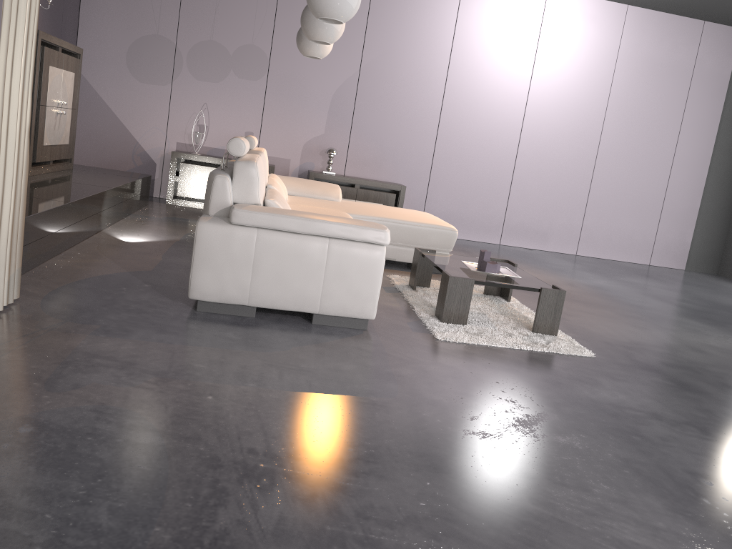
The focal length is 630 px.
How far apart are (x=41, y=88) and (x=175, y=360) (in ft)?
10.9

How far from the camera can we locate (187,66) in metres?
6.84

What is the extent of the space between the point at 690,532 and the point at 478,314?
215cm

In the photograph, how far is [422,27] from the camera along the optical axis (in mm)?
7111

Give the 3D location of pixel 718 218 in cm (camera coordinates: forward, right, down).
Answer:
(803, 447, -31)

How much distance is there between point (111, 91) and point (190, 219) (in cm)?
200

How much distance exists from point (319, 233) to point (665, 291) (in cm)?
435

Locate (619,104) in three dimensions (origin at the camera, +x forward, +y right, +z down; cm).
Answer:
(758, 303, -166)

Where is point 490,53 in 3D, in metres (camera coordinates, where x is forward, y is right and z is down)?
(7.27, 1.42, -2.17)

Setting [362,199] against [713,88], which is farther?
[713,88]

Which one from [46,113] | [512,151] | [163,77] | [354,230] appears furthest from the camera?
[512,151]

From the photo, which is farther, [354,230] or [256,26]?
[256,26]

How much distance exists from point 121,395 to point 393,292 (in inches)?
92.0

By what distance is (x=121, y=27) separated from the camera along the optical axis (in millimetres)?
6687

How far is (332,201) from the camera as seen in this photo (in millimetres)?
5438

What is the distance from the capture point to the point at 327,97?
23.3 feet

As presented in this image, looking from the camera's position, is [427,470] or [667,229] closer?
[427,470]

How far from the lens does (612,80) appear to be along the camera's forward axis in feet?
24.6

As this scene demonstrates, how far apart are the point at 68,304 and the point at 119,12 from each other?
4.80m

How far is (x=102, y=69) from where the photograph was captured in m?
6.73

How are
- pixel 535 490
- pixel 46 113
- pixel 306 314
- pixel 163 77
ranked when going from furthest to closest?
pixel 163 77 → pixel 46 113 → pixel 306 314 → pixel 535 490

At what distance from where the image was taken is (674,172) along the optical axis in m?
7.82

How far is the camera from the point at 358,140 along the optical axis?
284 inches
